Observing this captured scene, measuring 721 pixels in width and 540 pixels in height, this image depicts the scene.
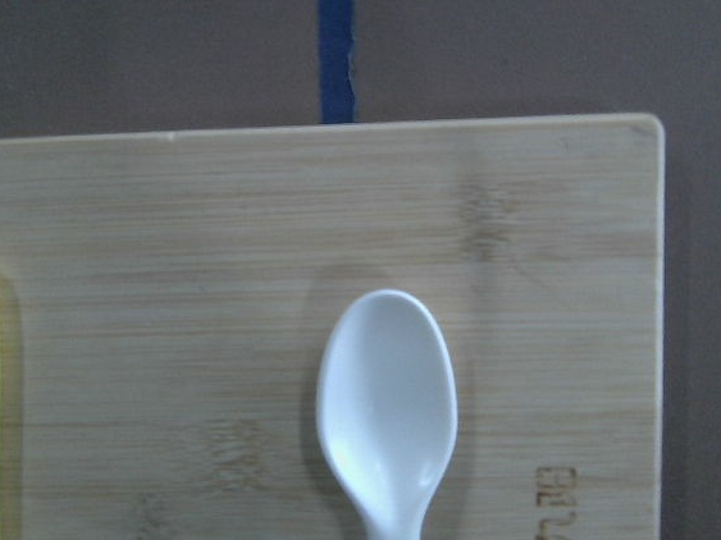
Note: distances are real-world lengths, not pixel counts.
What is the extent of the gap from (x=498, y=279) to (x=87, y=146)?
0.108 meters

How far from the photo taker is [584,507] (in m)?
0.150

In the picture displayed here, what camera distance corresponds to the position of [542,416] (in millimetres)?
149

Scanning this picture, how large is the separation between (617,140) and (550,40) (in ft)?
0.106

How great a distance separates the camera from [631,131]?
0.144 meters

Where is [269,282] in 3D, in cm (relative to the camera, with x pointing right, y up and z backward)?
(-2.3, -0.3, -15.0)

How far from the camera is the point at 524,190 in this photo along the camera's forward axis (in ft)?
0.478

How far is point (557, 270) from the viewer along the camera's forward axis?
147mm

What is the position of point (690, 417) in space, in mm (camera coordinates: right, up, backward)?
(87, -39, -157)

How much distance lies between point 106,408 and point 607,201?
13.6 centimetres

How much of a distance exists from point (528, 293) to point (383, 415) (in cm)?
4.6

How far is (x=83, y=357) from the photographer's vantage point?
0.153 meters

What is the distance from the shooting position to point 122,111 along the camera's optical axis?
0.522ft

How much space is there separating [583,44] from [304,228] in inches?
3.39

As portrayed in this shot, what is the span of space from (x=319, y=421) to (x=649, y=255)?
9.0 cm

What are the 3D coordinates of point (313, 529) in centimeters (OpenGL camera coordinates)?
(-1.2, -6.7, -15.3)

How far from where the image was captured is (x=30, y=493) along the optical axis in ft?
0.506

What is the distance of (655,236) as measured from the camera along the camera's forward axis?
0.145m
